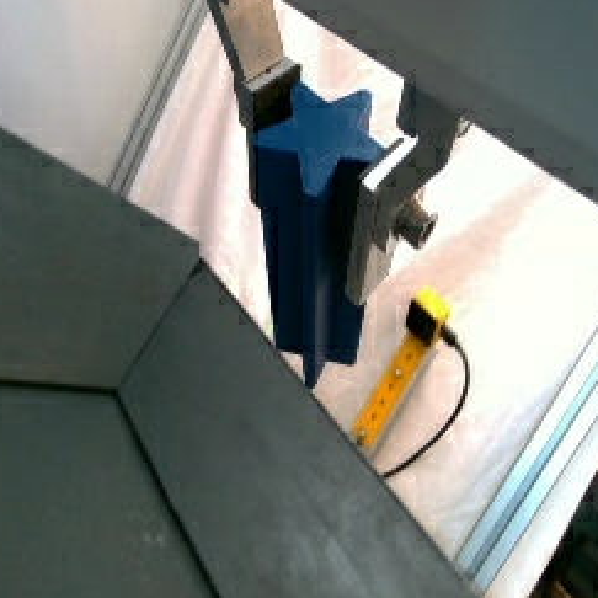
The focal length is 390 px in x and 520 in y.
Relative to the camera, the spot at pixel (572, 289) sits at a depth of 49 centimetres.
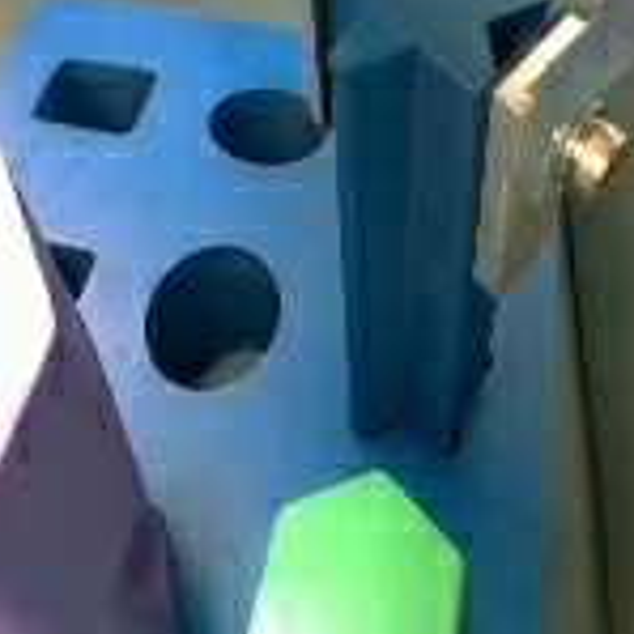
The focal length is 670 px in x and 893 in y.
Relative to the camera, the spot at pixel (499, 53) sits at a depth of 12 centimetres.
